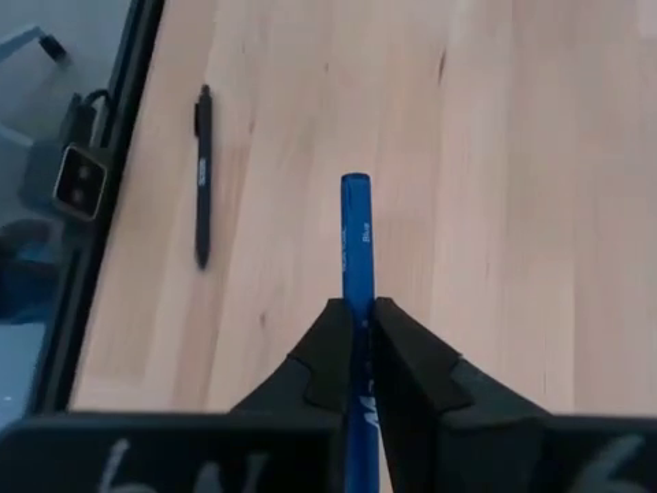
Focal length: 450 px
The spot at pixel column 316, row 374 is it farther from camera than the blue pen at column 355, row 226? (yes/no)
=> no
